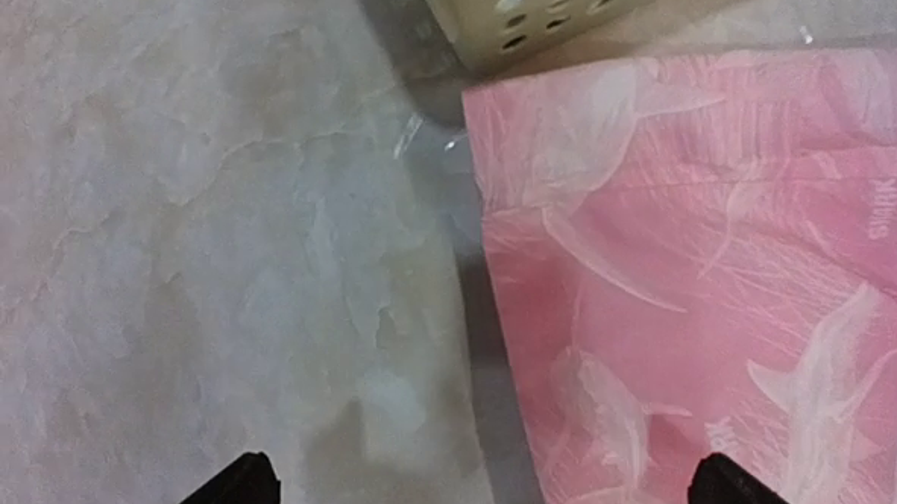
Question: How far do I shift left or right to line up with the pink garment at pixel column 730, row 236 in millimetres? A rough figure will do. Format: JSON Use signs: + is left.
Answer: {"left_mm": -76}

Question: Could you estimate how far the basket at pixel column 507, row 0 is from the fingertips of the gripper in millimetres? A rough figure will do. Format: JSON
Answer: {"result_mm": 109}

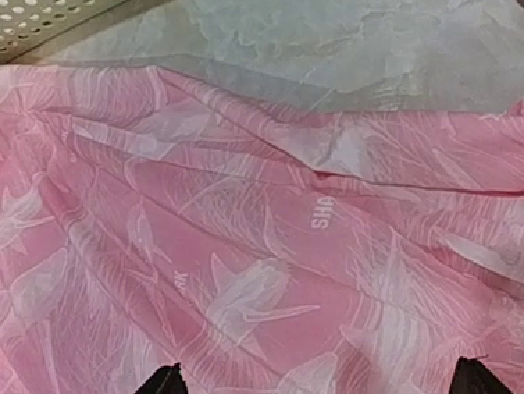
Question: How far do I shift left or right to line up with the pink garment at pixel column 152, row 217 in millimetres? A rough figure will do. Format: JSON Count left as positive.
Answer: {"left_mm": 91}

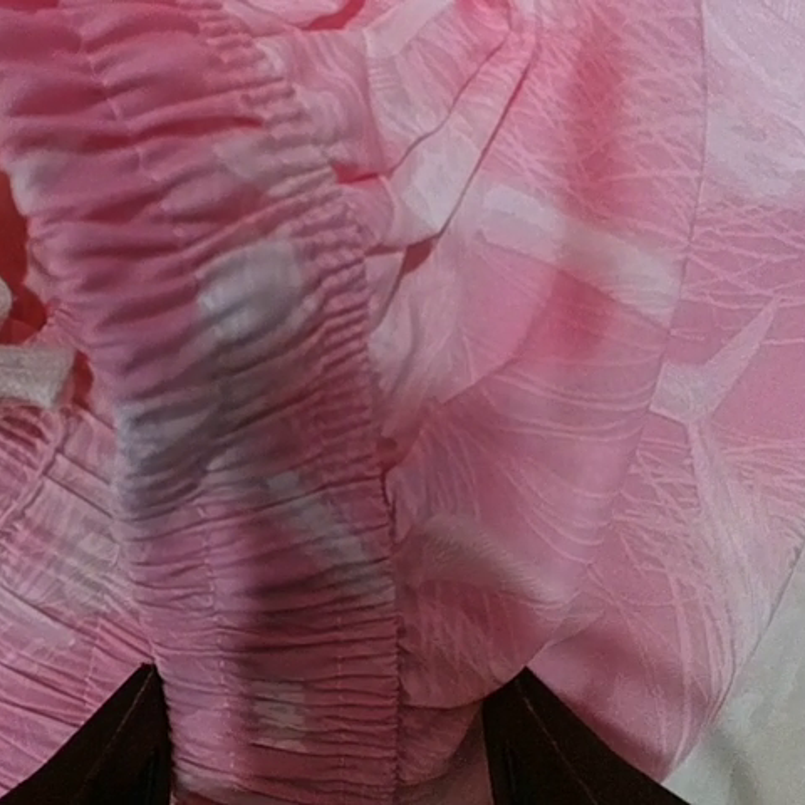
Question: How far do I shift left or right to line up with the pink garment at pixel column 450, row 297 in millimetres? A rough figure will do. Format: JSON Use signs: + is left.
Answer: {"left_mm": -19}

